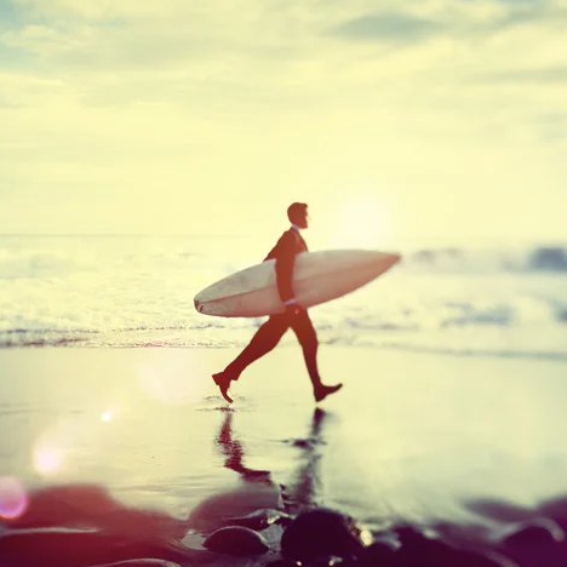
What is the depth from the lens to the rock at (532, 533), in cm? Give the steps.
Edge pixels: (501, 539), (565, 536)
Real size parallel to the image plane ≈ 36.6 cm
Size in pixels = √((565 - 501)² + (539 - 536)²) = 64 px
Focal length ≈ 770 px
Depth = focal length · real size / size in pixels = 770 · 36.6 / 64 = 440.3 cm
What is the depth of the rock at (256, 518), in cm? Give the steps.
Edge pixels: (225, 525), (278, 510)
Real size parallel to the image plane ≈ 33.2 cm
Size in pixels = √((278 - 225)² + (525 - 510)²) = 55 px
Depth = focal length · real size / size in pixels = 770 · 33.2 / 55 = 464.8 cm
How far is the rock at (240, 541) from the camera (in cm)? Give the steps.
Edge pixels: (205, 539), (268, 549)
Real size parallel to the image plane ≈ 35.3 cm
Size in pixels = √((268 - 205)² + (549 - 539)²) = 64 px
Depth = focal length · real size / size in pixels = 770 · 35.3 / 64 = 424.7 cm
